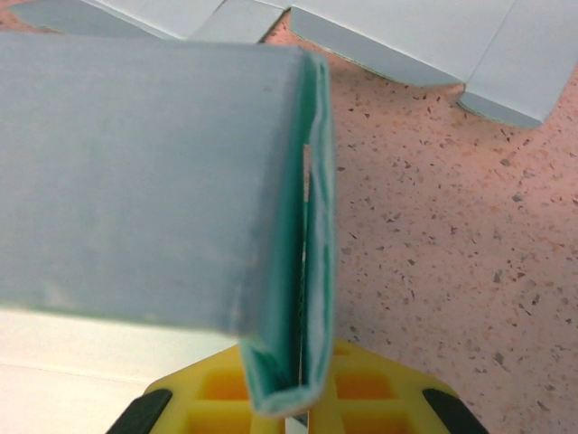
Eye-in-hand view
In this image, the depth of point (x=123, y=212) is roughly 6.5 centimetres.
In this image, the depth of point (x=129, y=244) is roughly 6.2 centimetres.
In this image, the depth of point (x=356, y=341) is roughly 14.4 centimetres.
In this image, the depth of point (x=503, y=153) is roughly 15.9 centimetres.
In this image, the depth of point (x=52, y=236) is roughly 6.3 centimetres.
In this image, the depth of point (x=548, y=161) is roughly 15.6 centimetres.
